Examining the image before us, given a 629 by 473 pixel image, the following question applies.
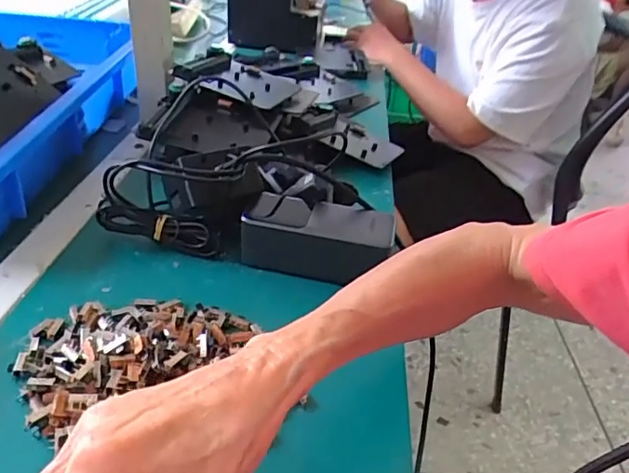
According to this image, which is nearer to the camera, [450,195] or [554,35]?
[554,35]

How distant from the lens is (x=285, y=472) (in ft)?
1.051

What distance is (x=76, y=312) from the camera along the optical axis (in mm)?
382

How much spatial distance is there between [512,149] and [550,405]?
2.391 ft

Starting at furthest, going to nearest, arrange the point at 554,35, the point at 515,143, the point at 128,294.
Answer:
the point at 515,143 > the point at 554,35 > the point at 128,294

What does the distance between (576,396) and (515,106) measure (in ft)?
2.819

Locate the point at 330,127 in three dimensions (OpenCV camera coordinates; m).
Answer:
(0.021, -0.143, 0.676)

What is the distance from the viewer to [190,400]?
0.217 m

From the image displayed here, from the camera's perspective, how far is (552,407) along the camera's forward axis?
1340mm

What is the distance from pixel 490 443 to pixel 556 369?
0.364 m

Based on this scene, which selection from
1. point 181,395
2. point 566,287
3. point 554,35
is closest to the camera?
point 181,395

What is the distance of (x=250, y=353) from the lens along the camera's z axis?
0.243m

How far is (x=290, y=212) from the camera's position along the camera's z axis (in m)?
0.468

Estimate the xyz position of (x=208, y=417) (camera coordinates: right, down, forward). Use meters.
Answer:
(-0.043, 0.074, 0.212)

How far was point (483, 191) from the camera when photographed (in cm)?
110.3

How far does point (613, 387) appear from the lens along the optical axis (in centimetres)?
139.7

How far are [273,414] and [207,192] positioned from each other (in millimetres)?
264

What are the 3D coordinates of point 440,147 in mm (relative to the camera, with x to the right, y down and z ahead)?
(292, -206, 1193)

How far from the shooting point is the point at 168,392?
224 millimetres

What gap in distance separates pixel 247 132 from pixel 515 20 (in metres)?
0.598

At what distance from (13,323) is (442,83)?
1009mm

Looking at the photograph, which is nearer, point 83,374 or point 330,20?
point 83,374
